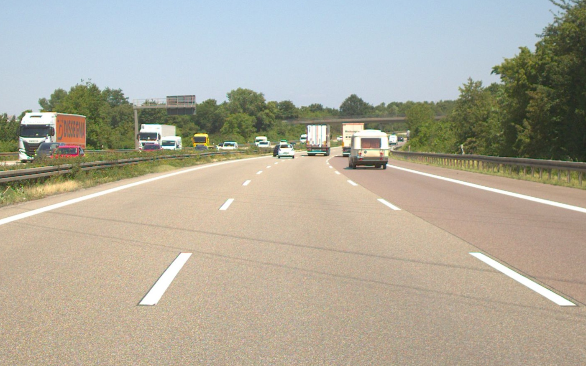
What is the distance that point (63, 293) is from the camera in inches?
543

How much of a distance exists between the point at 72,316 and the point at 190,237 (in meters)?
9.33

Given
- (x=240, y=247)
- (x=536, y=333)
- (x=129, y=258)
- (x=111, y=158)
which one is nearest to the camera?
(x=536, y=333)

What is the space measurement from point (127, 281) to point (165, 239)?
6.03m

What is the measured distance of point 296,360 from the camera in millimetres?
9836

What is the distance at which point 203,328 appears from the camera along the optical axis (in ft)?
36.9

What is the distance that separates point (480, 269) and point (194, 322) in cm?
562

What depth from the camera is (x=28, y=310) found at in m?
12.4

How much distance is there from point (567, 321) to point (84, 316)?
4.01m

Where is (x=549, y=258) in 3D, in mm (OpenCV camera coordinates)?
(3164, 930, 17762)

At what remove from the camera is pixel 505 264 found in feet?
56.1

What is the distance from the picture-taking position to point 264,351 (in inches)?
402

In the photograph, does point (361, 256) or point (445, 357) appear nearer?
point (445, 357)

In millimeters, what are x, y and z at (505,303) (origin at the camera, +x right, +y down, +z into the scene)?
(1936, 1088, 13158)

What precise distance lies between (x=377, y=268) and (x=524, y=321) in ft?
15.3

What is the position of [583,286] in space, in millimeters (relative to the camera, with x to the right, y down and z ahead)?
(2927, 1042, 14559)

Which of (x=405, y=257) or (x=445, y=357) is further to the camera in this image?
(x=405, y=257)

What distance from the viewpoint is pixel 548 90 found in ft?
238

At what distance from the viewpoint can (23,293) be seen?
13.8m

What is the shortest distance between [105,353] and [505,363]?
274 centimetres

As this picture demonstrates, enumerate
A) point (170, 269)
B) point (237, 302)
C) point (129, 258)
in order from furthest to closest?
1. point (129, 258)
2. point (170, 269)
3. point (237, 302)

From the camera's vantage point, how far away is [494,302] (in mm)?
13140

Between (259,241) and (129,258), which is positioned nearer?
(129,258)
